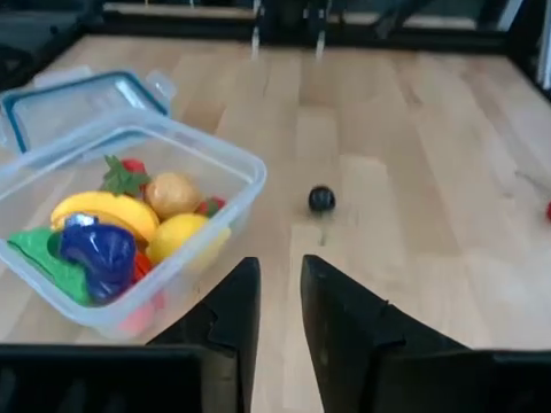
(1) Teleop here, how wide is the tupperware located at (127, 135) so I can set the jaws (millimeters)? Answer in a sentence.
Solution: The real width of the tupperware located at (127, 135) is roughly 168 millimeters.
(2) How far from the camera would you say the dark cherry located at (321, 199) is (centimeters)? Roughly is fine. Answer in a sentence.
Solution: The z-distance from the camera to the dark cherry located at (321, 199) is 33 centimeters.
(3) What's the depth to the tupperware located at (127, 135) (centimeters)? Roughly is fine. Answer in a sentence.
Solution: The camera is separated from the tupperware located at (127, 135) by 37 centimeters.
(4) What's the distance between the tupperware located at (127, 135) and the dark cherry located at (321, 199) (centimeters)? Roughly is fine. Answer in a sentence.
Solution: As the crow flies, the tupperware located at (127, 135) to the dark cherry located at (321, 199) is 20 centimeters.
